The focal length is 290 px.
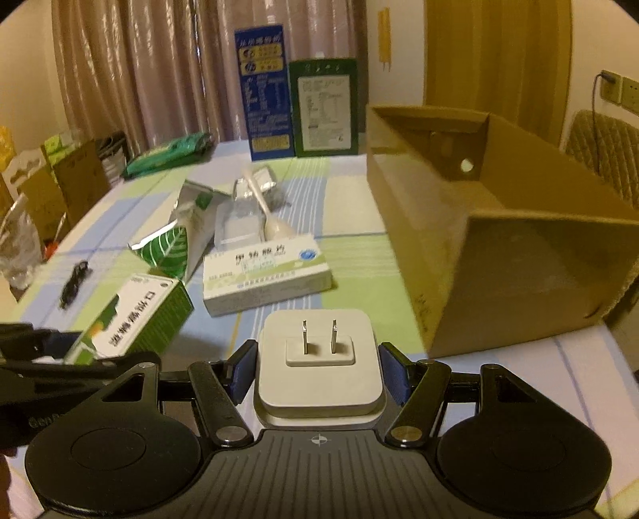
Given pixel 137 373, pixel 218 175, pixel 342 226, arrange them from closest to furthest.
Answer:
1. pixel 137 373
2. pixel 342 226
3. pixel 218 175

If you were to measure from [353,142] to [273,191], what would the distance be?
240mm

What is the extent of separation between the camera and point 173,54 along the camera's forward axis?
1.066 meters

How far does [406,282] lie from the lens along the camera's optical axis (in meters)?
0.273

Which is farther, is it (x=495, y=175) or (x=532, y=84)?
(x=532, y=84)

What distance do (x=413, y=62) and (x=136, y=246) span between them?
79.2 centimetres

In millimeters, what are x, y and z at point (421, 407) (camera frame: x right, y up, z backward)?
(26, -33, -67)

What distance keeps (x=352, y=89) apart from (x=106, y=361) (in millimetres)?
544

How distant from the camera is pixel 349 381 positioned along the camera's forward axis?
0.363 ft

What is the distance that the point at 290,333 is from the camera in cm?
13.2

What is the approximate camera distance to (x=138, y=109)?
124.0 cm

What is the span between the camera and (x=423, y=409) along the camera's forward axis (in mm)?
66

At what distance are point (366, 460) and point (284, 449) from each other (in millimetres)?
16

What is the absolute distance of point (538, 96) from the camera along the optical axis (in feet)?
1.866

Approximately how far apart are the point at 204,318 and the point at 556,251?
0.963ft

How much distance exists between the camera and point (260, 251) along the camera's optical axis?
0.996 feet

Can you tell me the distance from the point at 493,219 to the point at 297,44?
1.468 metres

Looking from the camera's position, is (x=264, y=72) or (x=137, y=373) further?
(x=264, y=72)

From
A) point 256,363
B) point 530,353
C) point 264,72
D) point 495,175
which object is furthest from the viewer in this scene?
point 264,72

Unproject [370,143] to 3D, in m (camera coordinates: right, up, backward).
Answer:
(0.072, 0.183, -0.381)

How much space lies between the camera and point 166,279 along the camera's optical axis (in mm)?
185

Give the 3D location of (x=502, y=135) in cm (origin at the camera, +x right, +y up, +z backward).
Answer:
(27.9, 21.5, -35.4)

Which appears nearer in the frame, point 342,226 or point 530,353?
point 530,353
